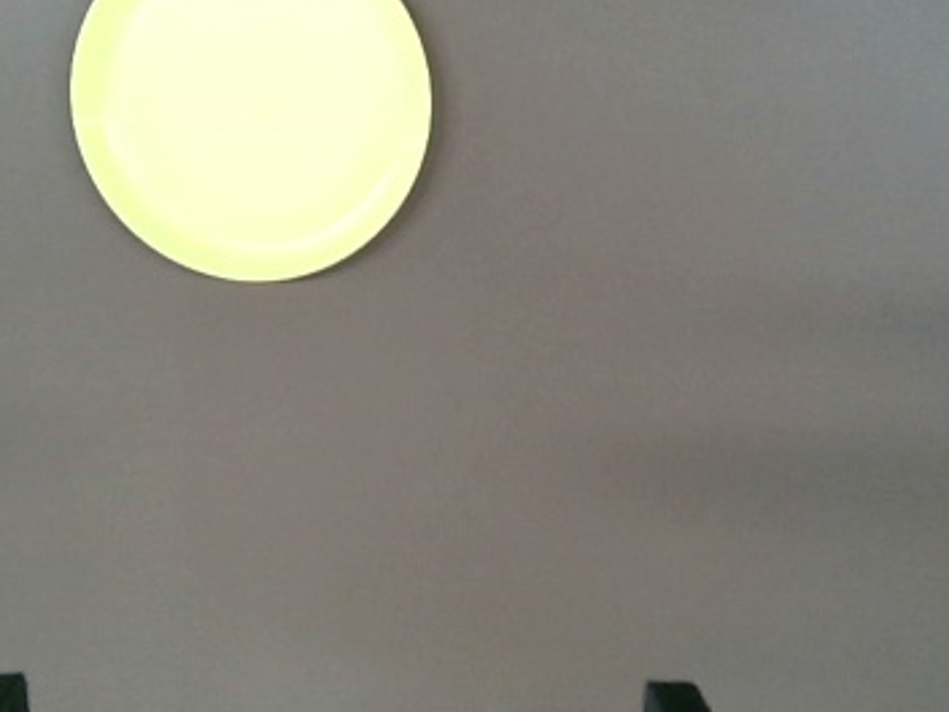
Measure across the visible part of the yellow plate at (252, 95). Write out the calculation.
Real size ≈ 18.5 cm
Edges: (71, 97), (430, 97)
Apparent size = 430 − 71 = 359 px
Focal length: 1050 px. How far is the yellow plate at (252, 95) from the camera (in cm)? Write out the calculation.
Distance from the camera = focal length × real size / apparent size = 1050 × 18.5 / 359 = 54.1 cm
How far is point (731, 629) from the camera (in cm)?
61.1
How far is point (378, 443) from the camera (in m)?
0.591
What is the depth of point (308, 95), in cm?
54.3
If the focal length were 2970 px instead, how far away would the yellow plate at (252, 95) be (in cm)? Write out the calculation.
Distance from the camera = focal length × real size / apparent size = 2970 × 18.5 / 359 = 153.1 cm
